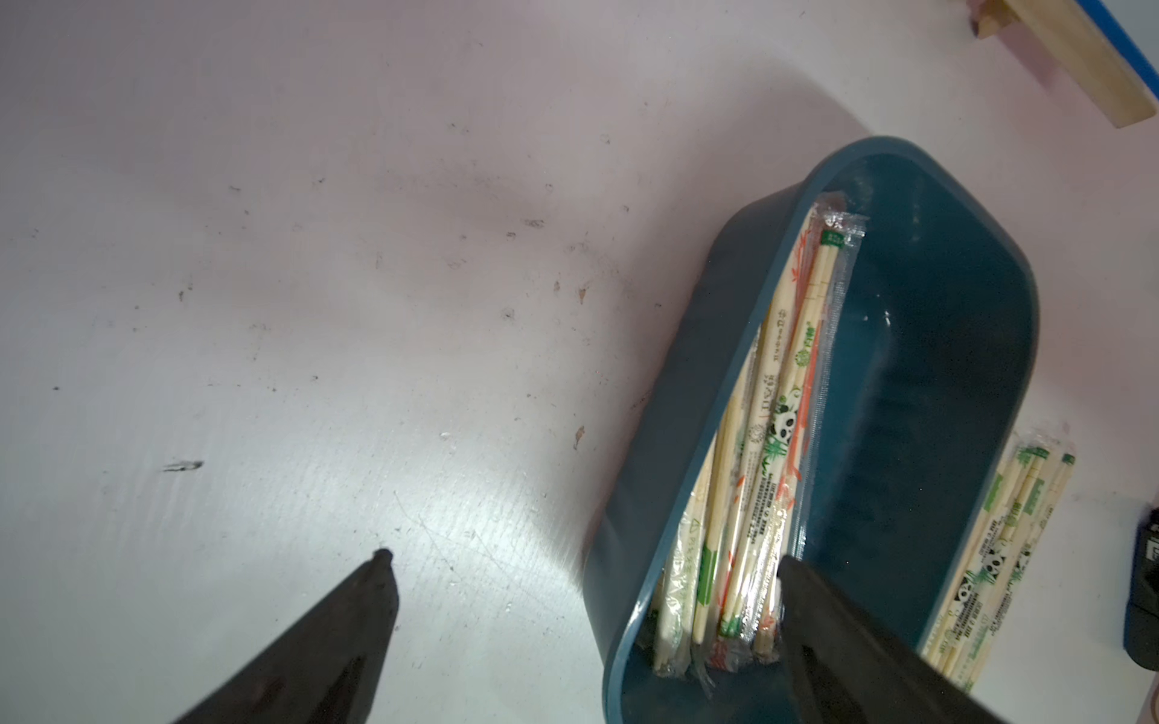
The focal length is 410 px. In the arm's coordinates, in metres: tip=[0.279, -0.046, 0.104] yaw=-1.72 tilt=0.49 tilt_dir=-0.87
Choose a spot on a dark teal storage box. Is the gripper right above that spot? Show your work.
Dark teal storage box: at (935, 342)
Going straight down, the gripper lands at: (512, 454)
Offset right in the image: about 0.233 m
Offset up in the image: about 0.043 m
Image right, in the arm's axes = (cos(yaw), sin(yaw)) = (cos(-1.72), sin(-1.72)) = (-0.149, -0.989)
Image up, in the arm's axes = (-sin(yaw), cos(yaw)) = (0.989, -0.149)
Move = offset right * image right + offset up * image up = 0.233 * (-0.149, -0.989) + 0.043 * (0.989, -0.149) = (0.008, -0.237) m
Target = tip + move = (0.279, -0.046) + (0.008, -0.237) = (0.287, -0.283) m
Distance to move = sqrt(0.008^2 + (-0.237)^2) = 0.237 m
Lined up (within 0.02 m)? 0.237 >= 0.02, so no
